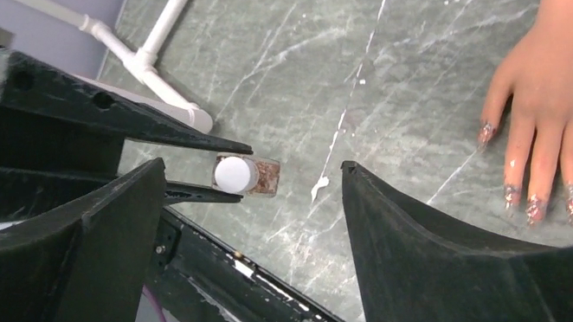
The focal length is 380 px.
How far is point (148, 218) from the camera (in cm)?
12.9
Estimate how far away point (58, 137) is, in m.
0.170
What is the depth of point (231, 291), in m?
0.482
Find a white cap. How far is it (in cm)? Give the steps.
Location: (235, 172)
Opposite edges: (235, 157), (235, 192)
Span in the image = 192 - 157 = 35 px
Actual span ≈ 1.6 cm
Distance = focal length * actual span / span in the image = 380 * 1.6 / 35 = 17.4 cm
